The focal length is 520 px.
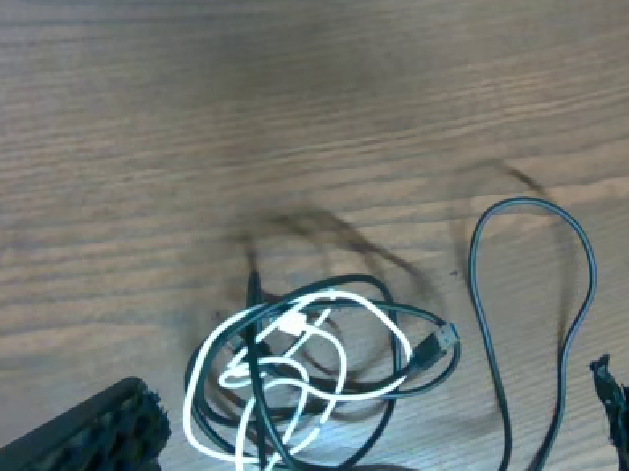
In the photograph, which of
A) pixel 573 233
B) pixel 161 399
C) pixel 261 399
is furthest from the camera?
pixel 573 233

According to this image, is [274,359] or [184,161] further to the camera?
[184,161]

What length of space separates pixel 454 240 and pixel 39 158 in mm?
266

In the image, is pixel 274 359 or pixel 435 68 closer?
pixel 274 359

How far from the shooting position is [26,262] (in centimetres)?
33.5

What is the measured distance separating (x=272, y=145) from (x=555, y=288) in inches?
8.65

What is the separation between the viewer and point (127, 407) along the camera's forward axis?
89mm

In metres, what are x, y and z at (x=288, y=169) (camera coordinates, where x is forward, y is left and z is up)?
(0.351, 0.015, 0.044)

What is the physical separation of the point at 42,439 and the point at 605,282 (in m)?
0.372

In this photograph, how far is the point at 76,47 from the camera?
0.353 m

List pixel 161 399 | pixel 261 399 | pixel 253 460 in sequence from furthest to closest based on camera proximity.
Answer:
1. pixel 161 399
2. pixel 253 460
3. pixel 261 399

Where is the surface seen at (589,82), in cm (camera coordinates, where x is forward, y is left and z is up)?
(37.2, -21.1, 11.8)

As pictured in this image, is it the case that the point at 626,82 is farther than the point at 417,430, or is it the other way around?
the point at 626,82

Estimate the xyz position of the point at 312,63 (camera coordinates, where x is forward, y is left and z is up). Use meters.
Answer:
(0.361, 0.000, 0.118)

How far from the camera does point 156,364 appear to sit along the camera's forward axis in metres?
0.331

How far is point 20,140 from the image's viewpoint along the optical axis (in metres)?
0.344

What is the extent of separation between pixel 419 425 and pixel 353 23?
27.8 cm

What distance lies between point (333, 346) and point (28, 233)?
0.195 metres

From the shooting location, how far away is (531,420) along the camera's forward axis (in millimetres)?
338

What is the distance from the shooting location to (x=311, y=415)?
0.330m

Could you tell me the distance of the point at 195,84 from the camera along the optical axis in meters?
0.354

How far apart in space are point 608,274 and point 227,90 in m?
0.297

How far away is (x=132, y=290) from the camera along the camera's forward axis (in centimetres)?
33.6
